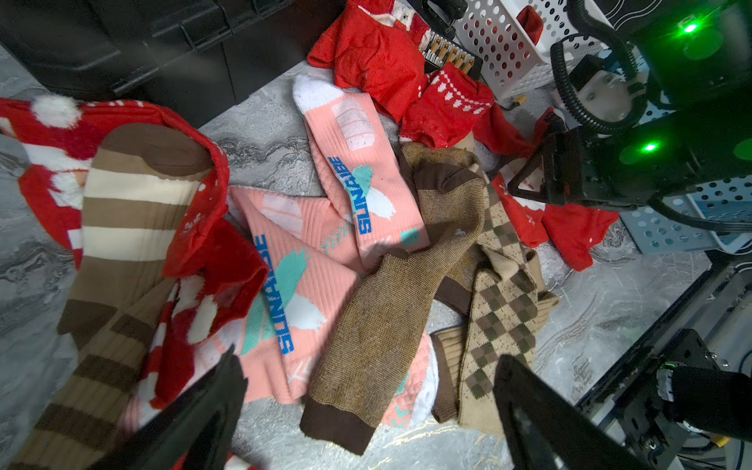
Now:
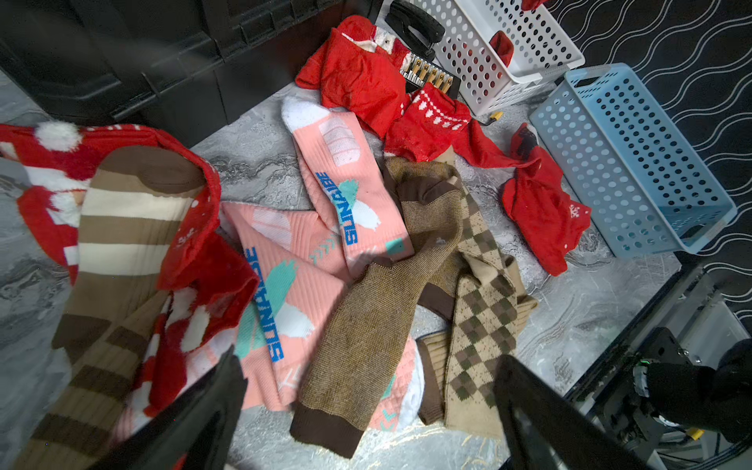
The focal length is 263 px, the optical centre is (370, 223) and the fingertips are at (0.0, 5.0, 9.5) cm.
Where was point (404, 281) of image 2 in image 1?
[420, 274]
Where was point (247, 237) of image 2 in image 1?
[256, 223]
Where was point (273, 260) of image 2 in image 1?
[284, 249]
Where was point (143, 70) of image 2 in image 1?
[145, 39]
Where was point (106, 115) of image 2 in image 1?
[106, 89]
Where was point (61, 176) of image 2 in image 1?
[61, 155]
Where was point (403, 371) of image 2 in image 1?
[417, 368]
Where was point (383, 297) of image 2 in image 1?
[398, 290]
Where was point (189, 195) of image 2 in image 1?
[196, 178]
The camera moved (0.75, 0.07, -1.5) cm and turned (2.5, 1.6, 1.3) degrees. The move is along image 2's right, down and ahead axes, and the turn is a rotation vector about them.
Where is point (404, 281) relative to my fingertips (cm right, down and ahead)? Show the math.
In image 1: (420, 274)
Lens distortion: small
Corrected for the turn = (420, 274) rotated by (-2.5, -1.6, -1.3) degrees = (414, 285)
Disparity in x = 414 - 404 = 10 px
Pixels from centre = 414 - 370 = 44 px
Depth = (focal length × move right - pixels from centre × move ahead) / disparity = (263 × 0.75 - 44 × (-1.5)) / 10 = (197.25 - (-66)) / 10 = 263.25 / 10 = 26.3 cm
Right of the camera ≈ 3.3 cm
Down from the camera ≈ 5.5 cm
Offset = (right, down, depth) - fingertips = (3.3, 5.5, 26.3) - (0.0, 5.0, 9.5) = (3.3, 0.5, 16.8) cm
Would the fingertips close on that exact spot? no
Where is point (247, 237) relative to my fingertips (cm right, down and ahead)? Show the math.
In image 1: (256, 223)
Lens distortion: small
Corrected for the turn = (256, 223) rotated by (-2.5, -1.6, -1.3) degrees = (247, 237)
Disparity in x = 247 - 247 = 0 px, too small to triangulate
Depth ≈ 22.4 cm
Right of the camera = (x - centre x) × depth / focal length = (247 - 370) × 22.4 / 263 = -10.5 cm
Down from the camera = (y - centre y) × depth / focal length = (237 - 223) × 22.4 / 263 = 1.2 cm
Offset = (right, down, depth) - fingertips = (-10.5, 1.2, 22.4) - (0.0, 5.0, 9.5) = (-10.5, -3.8, 12.9) cm
Would the fingertips close on that exact spot? no
